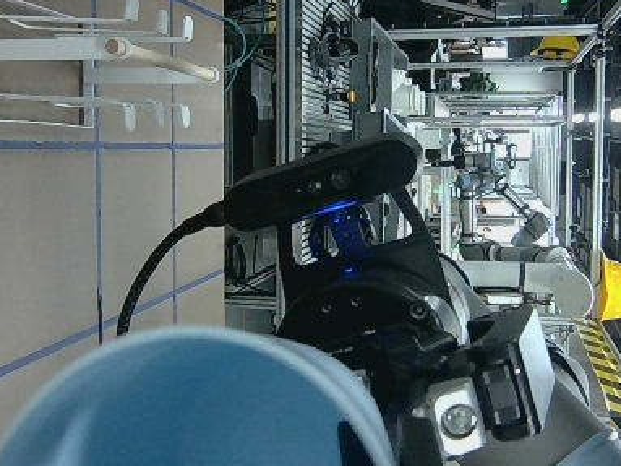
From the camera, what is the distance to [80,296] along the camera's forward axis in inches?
38.00

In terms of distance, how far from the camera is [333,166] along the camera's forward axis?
30.6 cm

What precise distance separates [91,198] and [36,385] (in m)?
0.243

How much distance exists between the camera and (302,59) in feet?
6.598

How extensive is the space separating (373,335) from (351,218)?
7.9 centimetres

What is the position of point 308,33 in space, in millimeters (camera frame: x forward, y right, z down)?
(2069, -4, -555)

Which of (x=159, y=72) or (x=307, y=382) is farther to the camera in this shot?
(x=159, y=72)

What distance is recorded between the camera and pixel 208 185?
1372 millimetres

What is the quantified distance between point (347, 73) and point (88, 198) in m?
1.675

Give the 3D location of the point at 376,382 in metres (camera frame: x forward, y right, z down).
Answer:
(0.237, 0.021, 0.047)

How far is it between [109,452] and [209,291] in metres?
1.228

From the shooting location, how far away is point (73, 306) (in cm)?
94.9

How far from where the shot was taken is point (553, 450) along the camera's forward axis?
0.398 m

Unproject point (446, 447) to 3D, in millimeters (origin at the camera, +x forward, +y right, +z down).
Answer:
(213, 38, 60)

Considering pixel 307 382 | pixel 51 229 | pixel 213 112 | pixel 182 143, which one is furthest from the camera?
pixel 213 112

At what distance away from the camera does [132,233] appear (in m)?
1.095

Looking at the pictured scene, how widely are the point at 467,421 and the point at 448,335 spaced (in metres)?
0.029

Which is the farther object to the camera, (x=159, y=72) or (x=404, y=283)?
(x=159, y=72)

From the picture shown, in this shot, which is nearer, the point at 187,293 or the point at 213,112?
the point at 187,293

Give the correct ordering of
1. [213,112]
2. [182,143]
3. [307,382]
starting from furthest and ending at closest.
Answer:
[213,112] → [182,143] → [307,382]

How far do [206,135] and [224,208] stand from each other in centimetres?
106.2

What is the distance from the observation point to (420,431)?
15.3 cm

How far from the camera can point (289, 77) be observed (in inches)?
78.43
